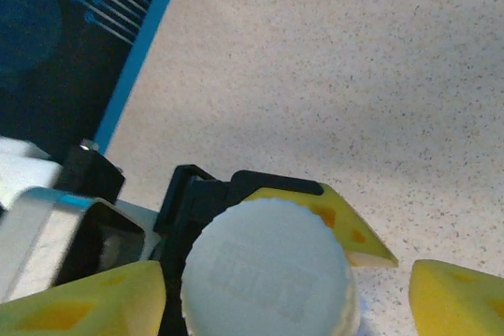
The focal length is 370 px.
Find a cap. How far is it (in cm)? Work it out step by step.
Position in the image: (266, 274)
Edge pixels: (181, 280), (353, 280)
Size in pixels = 353 - 181 = 172 px
Physical size ≈ 4.1 cm
Depth = focal length * physical size / size in pixels = 370 * 4.1 / 172 = 8.8 cm
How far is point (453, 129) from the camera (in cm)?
34.0
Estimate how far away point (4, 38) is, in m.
0.571
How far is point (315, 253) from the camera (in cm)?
8.7
